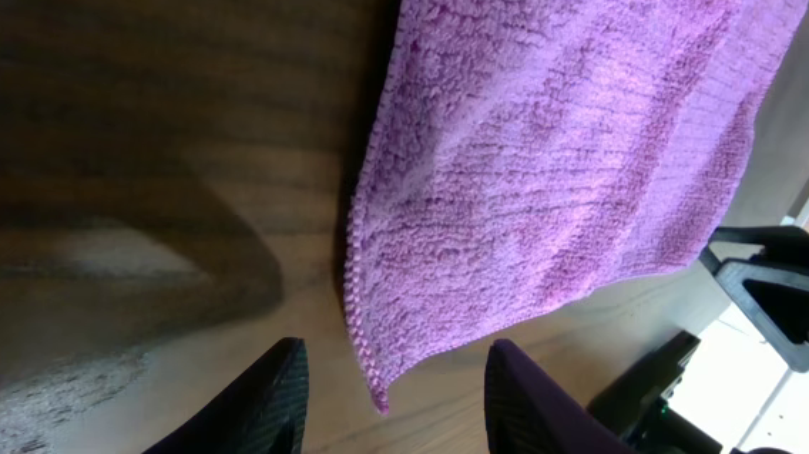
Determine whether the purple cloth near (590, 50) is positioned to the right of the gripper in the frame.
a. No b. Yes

b

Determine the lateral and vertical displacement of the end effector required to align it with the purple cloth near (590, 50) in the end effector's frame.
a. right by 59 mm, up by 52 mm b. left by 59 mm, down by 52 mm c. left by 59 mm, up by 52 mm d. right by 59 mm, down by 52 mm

a

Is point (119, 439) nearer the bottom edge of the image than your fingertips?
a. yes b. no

a

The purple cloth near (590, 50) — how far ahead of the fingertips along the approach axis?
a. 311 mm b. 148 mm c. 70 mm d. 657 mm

c

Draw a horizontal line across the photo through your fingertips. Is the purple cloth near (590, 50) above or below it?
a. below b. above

b

